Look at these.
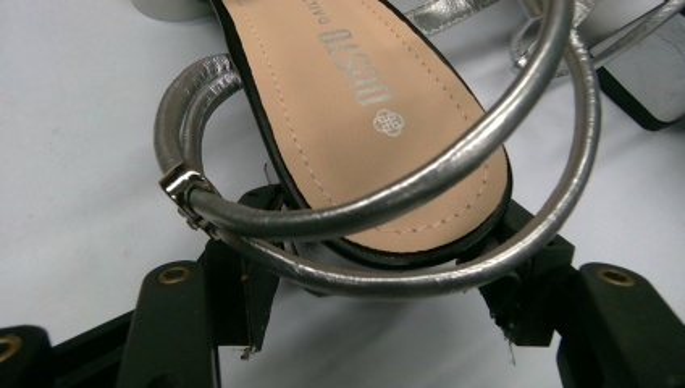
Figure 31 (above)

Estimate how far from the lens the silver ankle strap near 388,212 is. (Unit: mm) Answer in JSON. {"estimate_mm": 51}
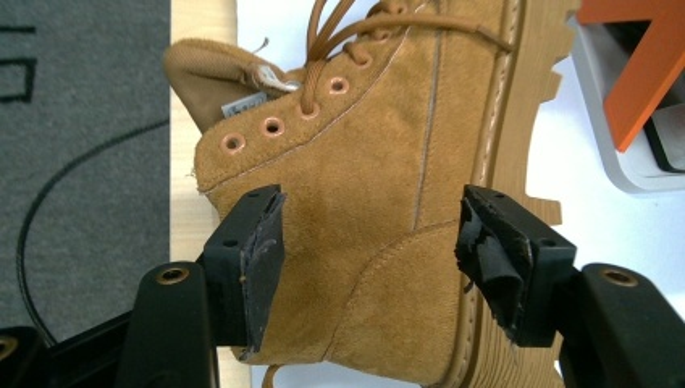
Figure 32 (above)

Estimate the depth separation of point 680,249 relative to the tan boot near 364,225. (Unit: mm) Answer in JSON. {"estimate_mm": 124}
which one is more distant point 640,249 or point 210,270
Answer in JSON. {"estimate": "point 640,249"}
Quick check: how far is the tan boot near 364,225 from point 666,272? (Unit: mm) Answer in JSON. {"estimate_mm": 259}
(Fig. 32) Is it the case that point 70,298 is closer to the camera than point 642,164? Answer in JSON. {"estimate": false}
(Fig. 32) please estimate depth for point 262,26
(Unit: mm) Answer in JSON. {"estimate_mm": 251}
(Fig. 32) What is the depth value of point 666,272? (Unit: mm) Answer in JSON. {"estimate_mm": 252}
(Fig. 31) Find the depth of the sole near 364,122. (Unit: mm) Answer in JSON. {"estimate_mm": 78}
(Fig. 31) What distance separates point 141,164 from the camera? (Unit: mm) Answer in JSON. {"estimate_mm": 125}
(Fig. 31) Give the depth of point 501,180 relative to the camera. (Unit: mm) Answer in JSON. {"estimate_mm": 73}
